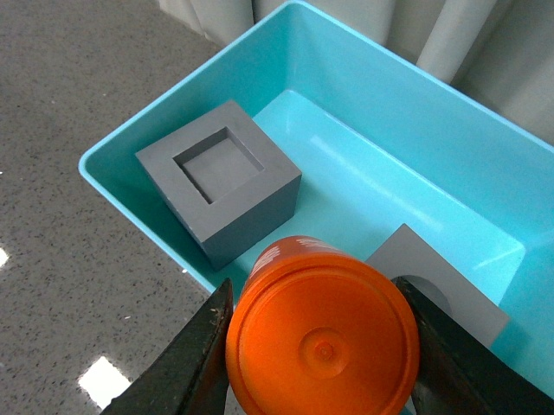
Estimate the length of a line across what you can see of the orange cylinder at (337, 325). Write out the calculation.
Actual size ≈ 4.3 cm
Edges: (230, 325), (415, 325)
Size in pixels = 415 - 230 = 185 px
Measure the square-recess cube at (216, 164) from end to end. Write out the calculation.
Actual size ≈ 11.2 cm
Edges: (187, 124), (267, 233)
Size in pixels = sqrt((267 - 187)^2 + (233 - 124)^2) = 135 px
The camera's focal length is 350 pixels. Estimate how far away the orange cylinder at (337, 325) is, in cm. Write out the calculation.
Depth = focal length * actual size / size in pixels = 350 * 4.3 / 185 = 8.1 cm
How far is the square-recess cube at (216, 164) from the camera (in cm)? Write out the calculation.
Depth = focal length * actual size / size in pixels = 350 * 11.2 / 135 = 29.0 cm
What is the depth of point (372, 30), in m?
0.291
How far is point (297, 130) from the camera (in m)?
0.371
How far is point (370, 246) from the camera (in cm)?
31.9
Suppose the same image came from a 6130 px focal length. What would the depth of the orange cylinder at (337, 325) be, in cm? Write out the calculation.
Depth = focal length * actual size / size in pixels = 6130 * 4.3 / 185 = 142.5 cm
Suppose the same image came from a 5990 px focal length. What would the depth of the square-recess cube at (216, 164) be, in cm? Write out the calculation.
Depth = focal length * actual size / size in pixels = 5990 * 11.2 / 135 = 496.9 cm
